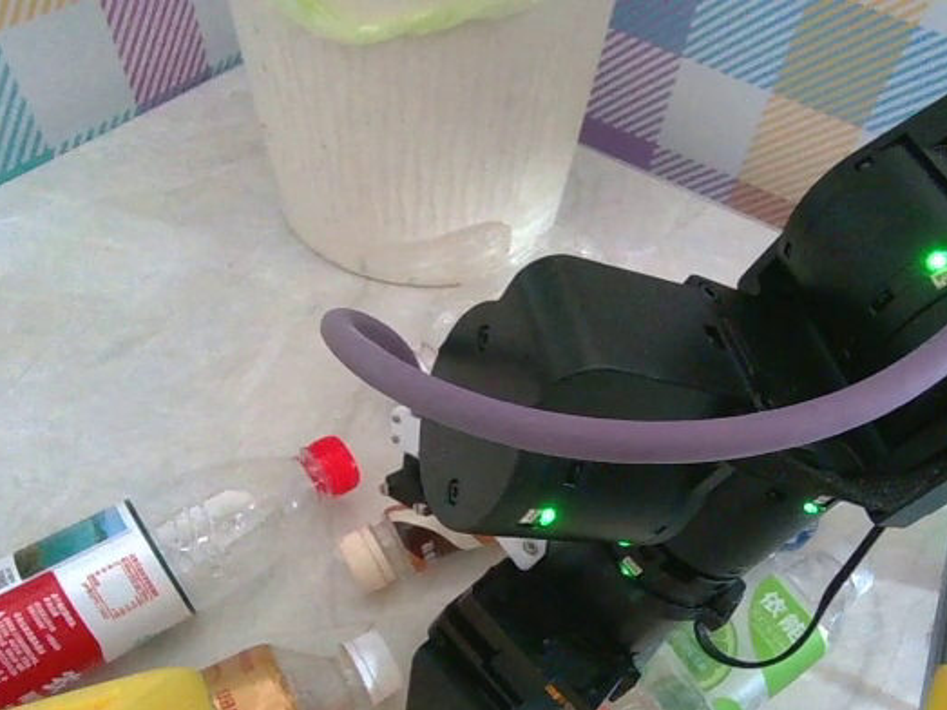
> In the frame, is the red-labelled bottle at column 84, row 600 left or right of the gripper jaws?
left
> Does moving the gripper forward 70 mm result in the fingertips passing the red-labelled bottle at column 84, row 600?
no
